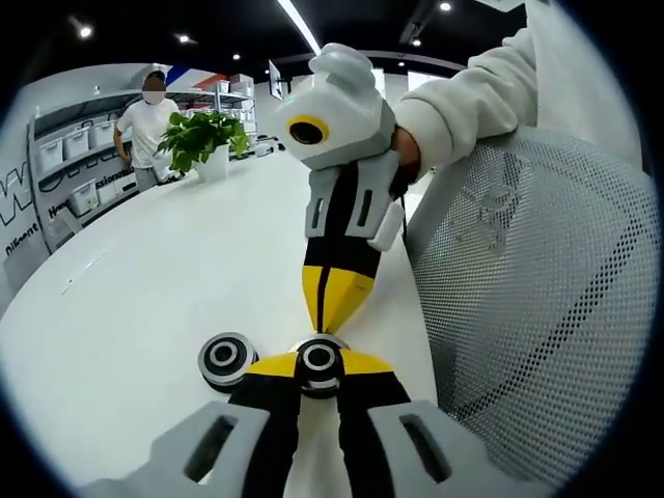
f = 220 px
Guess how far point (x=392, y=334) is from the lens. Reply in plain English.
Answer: The camera is separated from point (x=392, y=334) by 0.157 metres.
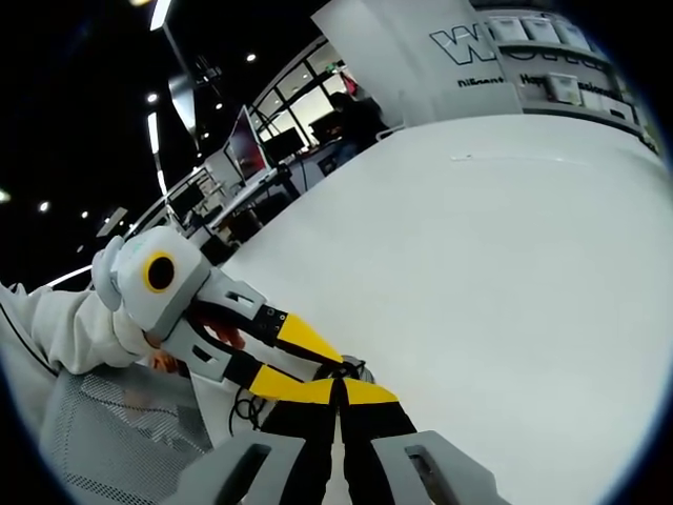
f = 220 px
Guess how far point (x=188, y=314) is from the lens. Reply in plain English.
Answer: The camera is separated from point (x=188, y=314) by 0.145 metres.
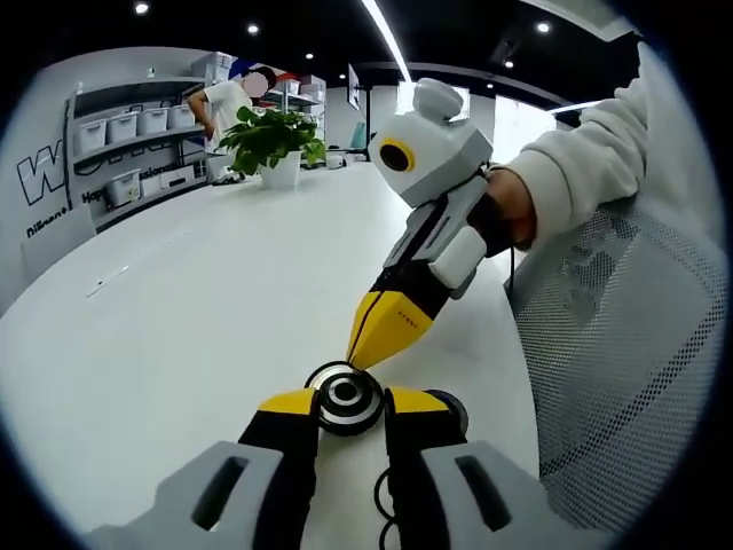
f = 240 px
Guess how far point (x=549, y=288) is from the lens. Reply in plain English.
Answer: The camera is separated from point (x=549, y=288) by 0.218 metres.
